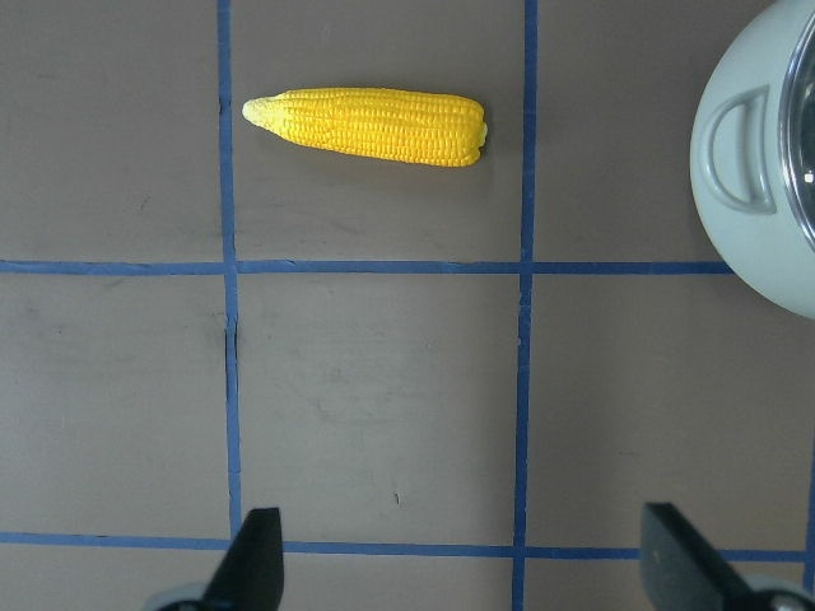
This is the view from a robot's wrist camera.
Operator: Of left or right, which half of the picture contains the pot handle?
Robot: Right.
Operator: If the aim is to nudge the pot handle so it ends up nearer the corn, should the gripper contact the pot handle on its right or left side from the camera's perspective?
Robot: Right.
